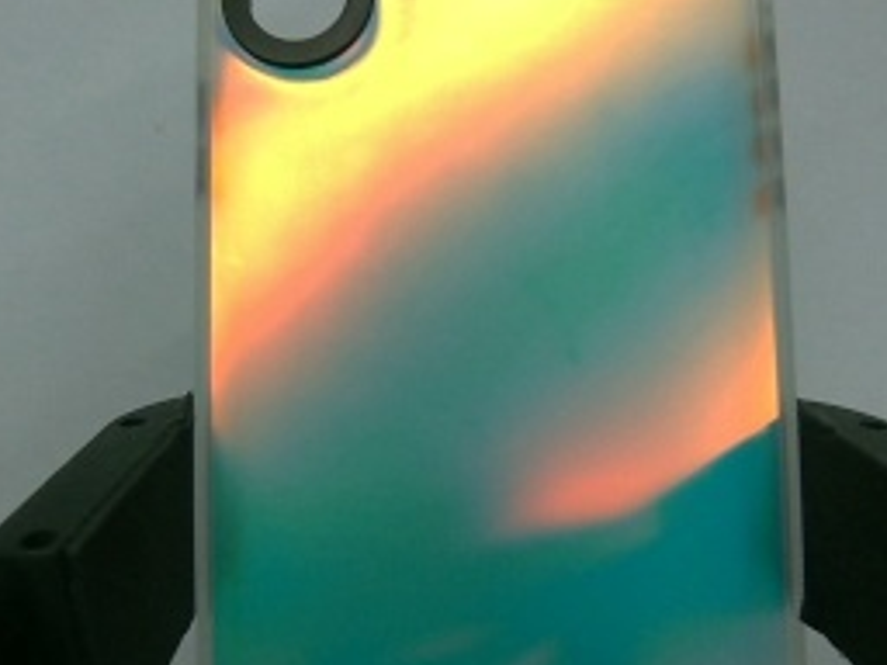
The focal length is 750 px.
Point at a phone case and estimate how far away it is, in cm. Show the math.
Pixel: (493, 424)
Opposite edges: (206, 387), (788, 387)
Apparent size = 788 - 206 = 582 px
True size ≈ 6.3 cm
Distance = focal length × true size / apparent size = 750 × 6.3 / 582 = 8.1 cm
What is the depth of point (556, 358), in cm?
8.1
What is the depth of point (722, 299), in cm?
8.2
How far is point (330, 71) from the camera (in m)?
0.083
